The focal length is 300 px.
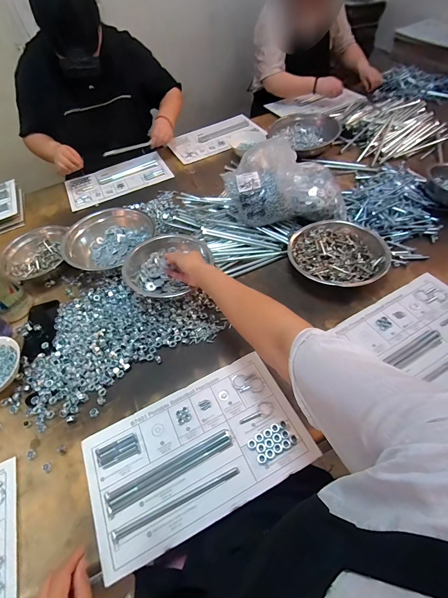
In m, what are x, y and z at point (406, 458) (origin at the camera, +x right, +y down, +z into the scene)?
(0.140, 0.123, 0.229)

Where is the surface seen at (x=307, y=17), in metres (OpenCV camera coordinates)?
(0.335, -1.122, 1.192)

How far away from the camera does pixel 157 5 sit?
1511 mm

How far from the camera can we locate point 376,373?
0.993 feet

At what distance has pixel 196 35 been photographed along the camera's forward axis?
1.590 m

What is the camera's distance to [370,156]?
1.029m

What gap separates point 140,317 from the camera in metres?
0.692

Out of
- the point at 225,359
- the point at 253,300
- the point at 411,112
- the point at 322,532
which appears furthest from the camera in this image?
the point at 411,112

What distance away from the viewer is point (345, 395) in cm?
30.5

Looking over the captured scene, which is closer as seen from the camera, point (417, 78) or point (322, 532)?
point (322, 532)

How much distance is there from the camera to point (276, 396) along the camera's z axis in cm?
57.6

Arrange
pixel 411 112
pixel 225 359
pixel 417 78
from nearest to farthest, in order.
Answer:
pixel 225 359 < pixel 411 112 < pixel 417 78

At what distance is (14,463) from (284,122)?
1330mm

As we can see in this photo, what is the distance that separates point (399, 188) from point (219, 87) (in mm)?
1420

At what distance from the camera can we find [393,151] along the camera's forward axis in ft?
3.313

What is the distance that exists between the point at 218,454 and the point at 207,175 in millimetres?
878

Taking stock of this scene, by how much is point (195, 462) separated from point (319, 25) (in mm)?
1631

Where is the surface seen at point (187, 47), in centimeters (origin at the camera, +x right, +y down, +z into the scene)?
(-19.6, -135.7, 161.3)

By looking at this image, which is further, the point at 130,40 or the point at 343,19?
the point at 343,19

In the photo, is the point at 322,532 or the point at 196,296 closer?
the point at 322,532

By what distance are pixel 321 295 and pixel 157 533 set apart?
548 mm

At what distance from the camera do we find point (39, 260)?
2.905 feet

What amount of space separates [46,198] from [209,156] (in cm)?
62.8
